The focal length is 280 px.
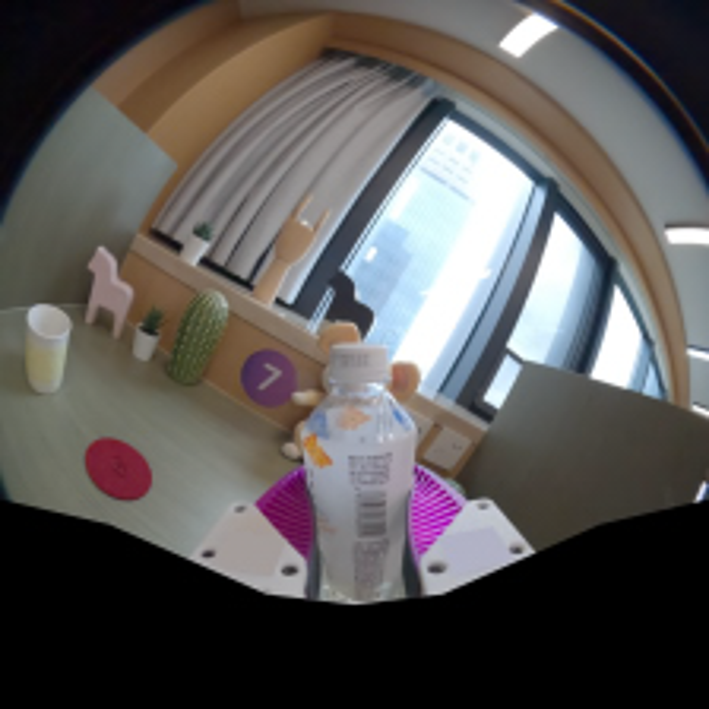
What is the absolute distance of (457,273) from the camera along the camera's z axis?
3.970ft

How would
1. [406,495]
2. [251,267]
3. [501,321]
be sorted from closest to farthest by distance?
[406,495] → [251,267] → [501,321]

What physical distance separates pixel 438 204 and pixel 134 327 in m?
1.288

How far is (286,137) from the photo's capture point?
0.723 m

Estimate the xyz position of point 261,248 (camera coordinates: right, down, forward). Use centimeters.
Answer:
(-29.1, -32.5, 78.0)

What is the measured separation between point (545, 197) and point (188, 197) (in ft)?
5.489

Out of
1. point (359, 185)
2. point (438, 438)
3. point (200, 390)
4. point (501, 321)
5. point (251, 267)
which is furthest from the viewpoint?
point (501, 321)

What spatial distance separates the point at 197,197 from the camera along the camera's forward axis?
2.279 ft

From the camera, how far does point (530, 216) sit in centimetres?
114.1

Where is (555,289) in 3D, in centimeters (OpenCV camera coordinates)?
(113.0, -36.1, 122.6)

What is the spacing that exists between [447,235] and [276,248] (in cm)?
89.0

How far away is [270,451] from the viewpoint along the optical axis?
0.444m

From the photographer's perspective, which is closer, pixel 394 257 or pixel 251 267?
pixel 251 267

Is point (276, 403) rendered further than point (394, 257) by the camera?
No

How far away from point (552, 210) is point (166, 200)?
1852 millimetres

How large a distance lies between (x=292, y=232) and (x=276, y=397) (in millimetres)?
377

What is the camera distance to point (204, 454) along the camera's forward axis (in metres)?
0.328

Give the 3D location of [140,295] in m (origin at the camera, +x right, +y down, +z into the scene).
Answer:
(-0.506, -0.136, 0.494)

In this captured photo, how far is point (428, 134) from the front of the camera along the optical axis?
0.960m

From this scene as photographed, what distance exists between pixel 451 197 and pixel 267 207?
2.893 feet

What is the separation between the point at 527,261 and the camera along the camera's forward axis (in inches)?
42.88

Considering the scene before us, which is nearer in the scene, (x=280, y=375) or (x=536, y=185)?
(x=280, y=375)

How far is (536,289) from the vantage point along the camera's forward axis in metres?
1.200
